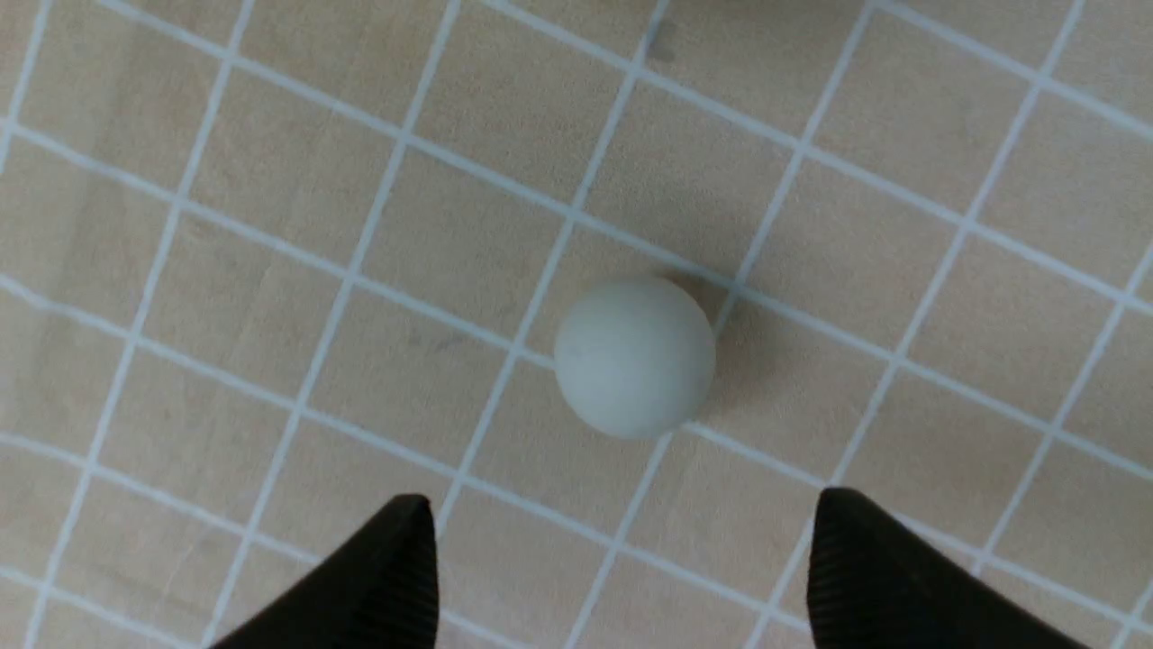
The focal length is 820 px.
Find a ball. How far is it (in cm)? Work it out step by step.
Position in the image: (634, 352)
Opposite edges: (554, 357), (714, 357)
Span in pixels = 714 - 554 = 160 px
Actual span: about 3.8 cm
Distance = focal length * actual span / span in pixels = 820 * 3.8 / 160 = 19.5 cm
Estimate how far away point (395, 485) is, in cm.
23.0
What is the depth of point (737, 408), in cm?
22.5
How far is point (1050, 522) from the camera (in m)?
0.229
